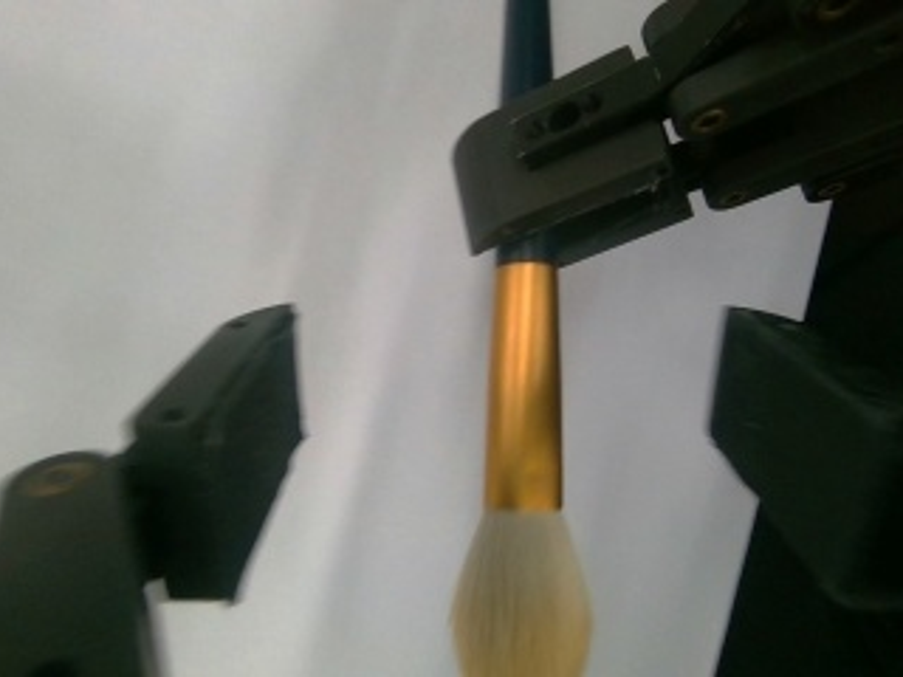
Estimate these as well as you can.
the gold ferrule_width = 14 mm
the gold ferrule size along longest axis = 47 mm
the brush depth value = 108 mm
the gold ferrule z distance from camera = 117 mm
